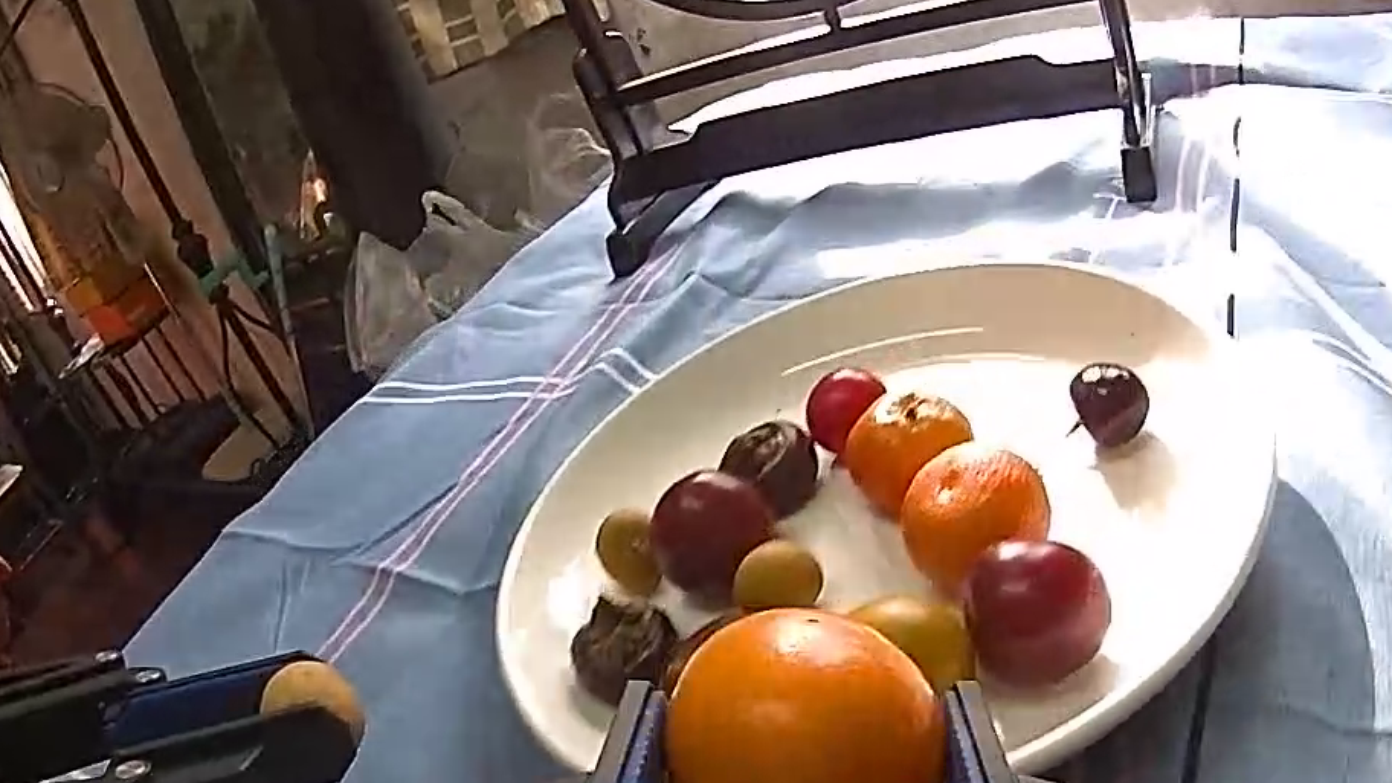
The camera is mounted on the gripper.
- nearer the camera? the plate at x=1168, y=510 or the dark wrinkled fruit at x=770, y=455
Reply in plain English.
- Comparing the plate at x=1168, y=510 with the dark wrinkled fruit at x=770, y=455, the nearer to the camera is the plate.
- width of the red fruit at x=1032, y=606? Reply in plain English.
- The red fruit at x=1032, y=606 has a width of 3.7 cm.
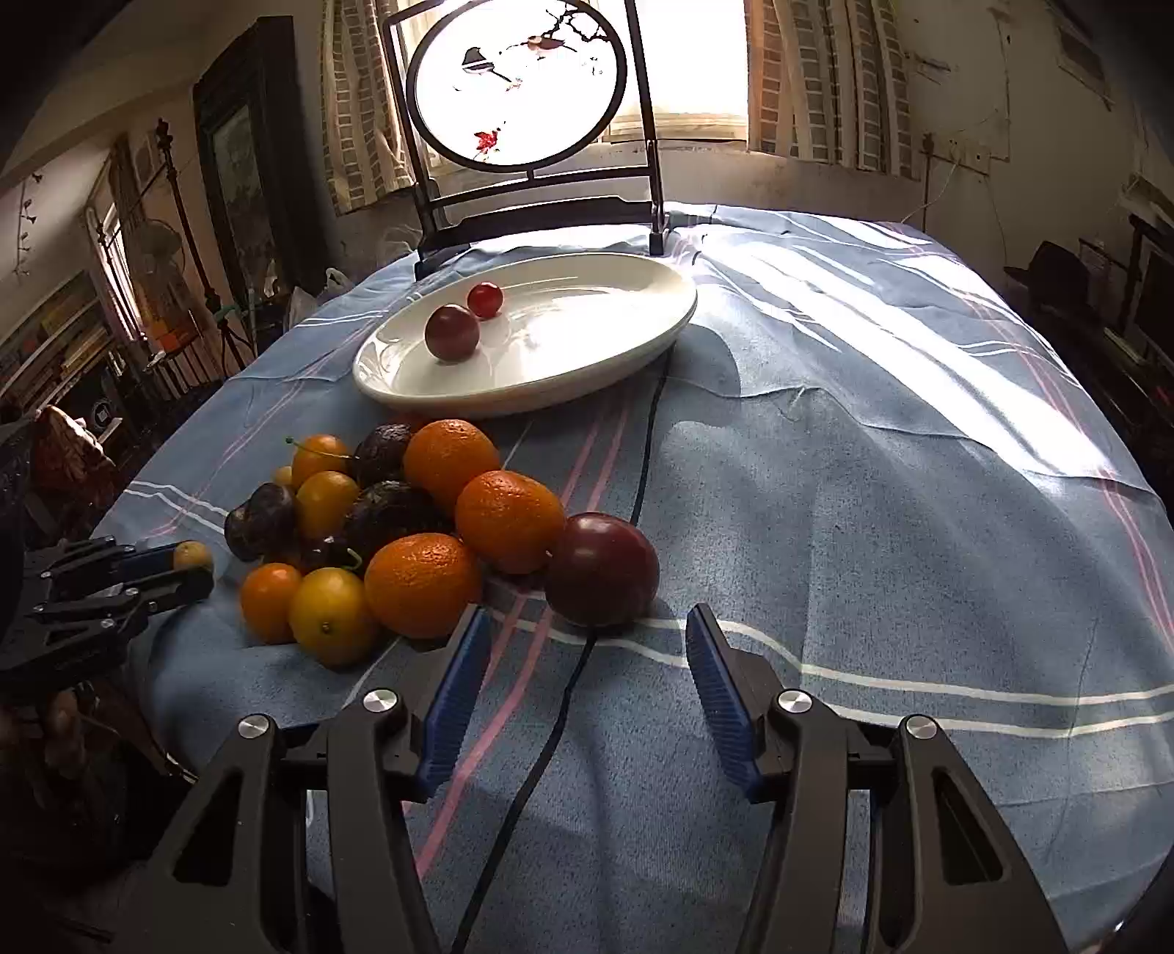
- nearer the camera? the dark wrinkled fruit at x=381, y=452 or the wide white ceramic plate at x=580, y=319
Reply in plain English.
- Comparing the dark wrinkled fruit at x=381, y=452 with the wide white ceramic plate at x=580, y=319, the nearer to the camera is the dark wrinkled fruit.
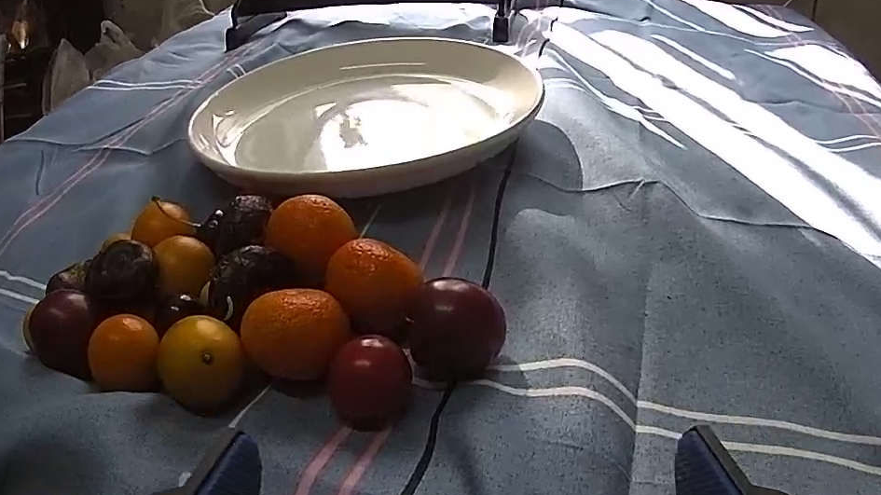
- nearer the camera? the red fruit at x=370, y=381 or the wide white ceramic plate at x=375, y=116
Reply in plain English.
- Comparing the red fruit at x=370, y=381 with the wide white ceramic plate at x=375, y=116, the nearer to the camera is the red fruit.
